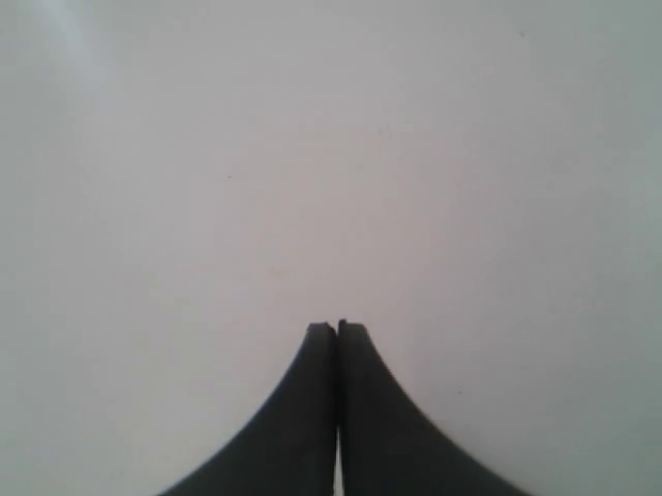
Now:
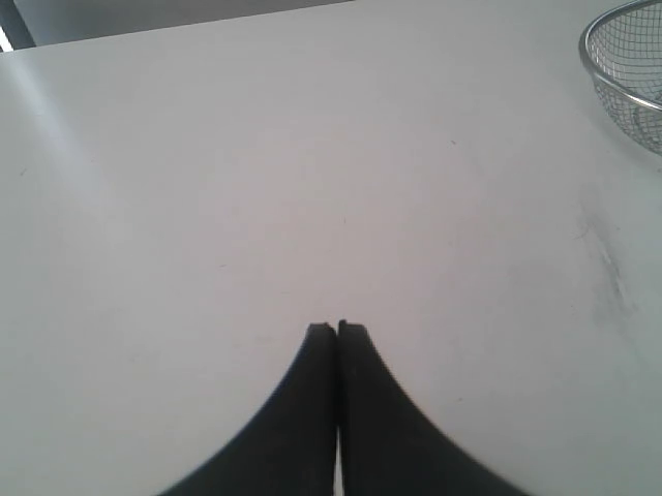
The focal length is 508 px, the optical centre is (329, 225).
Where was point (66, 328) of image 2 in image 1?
[51, 237]
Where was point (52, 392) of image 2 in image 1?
[34, 314]
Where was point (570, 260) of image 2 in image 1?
[660, 200]
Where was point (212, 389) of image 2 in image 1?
[220, 326]
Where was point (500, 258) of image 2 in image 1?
[572, 191]
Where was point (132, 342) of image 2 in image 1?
[127, 261]
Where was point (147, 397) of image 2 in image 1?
[144, 330]
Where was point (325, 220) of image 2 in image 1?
[358, 126]
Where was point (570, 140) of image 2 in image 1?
out of view
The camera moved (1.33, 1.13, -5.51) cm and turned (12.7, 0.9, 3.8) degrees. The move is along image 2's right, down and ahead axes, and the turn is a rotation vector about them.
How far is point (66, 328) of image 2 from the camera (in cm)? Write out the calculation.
In image 1: (51, 237)
Lens distortion: small
Corrected for the turn = (51, 237) rotated by (-12.7, -0.9, -3.8) degrees = (36, 373)
Shift in y = 373 - 328 = 45 px
Pixels from centre = 373 - 225 = 148 px
Depth = (focal length * move down - pixels from centre * move ahead) / shift = (508 * 1.13 - 148 * (-5.51)) / 45 = (574.04 - (-815.48)) / 45 = 1389.52 / 45 = 30.9 cm
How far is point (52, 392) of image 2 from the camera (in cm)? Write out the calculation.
In image 1: (34, 314)
Lens distortion: small
Corrected for the turn = (34, 314) rotated by (-12.7, -0.9, -3.8) degrees = (12, 460)
Shift in y = 460 - 392 = 68 px
Pixels from centre = 460 - 225 = 235 px
Depth = (focal length * move down - pixels from centre * move ahead) / shift = (508 * 1.13 - 235 * (-5.51)) / 68 = (574.04 - (-1294.85)) / 68 = 1868.89 / 68 = 27.5 cm
